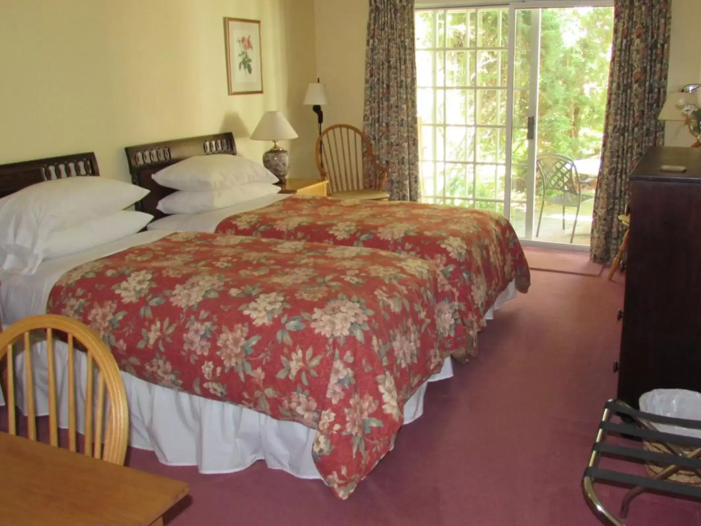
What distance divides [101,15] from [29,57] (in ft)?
1.83

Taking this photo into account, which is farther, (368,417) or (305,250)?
(305,250)

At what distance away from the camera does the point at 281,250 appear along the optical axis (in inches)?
128

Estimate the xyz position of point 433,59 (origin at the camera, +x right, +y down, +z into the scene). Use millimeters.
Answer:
(721, -1775, 5668)

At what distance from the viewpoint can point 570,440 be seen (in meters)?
2.76

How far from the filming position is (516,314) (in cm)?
421

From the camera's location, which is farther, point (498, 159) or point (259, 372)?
point (498, 159)

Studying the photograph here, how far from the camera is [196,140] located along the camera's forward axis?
4626mm

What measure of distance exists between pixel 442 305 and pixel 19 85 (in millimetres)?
2415

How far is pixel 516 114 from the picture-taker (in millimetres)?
5480

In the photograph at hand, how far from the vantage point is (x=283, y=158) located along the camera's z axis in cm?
511

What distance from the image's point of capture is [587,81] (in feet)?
16.9

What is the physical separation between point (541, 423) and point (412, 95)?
347 cm

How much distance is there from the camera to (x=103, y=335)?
2.71m

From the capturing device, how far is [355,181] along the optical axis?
6.05m

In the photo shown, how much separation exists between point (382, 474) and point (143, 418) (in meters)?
1.01

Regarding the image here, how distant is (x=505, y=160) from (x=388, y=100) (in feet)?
3.75

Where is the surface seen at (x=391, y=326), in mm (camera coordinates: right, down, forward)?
(161, 247, 2561)

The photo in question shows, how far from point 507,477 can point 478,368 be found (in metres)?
0.98

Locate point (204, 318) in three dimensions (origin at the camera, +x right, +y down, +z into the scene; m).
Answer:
(-0.54, 0.21, 2.53)

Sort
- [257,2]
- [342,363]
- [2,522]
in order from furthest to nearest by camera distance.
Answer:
[257,2], [342,363], [2,522]

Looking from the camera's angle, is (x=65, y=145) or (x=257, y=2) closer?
(x=65, y=145)

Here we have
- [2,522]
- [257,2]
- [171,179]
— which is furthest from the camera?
[257,2]
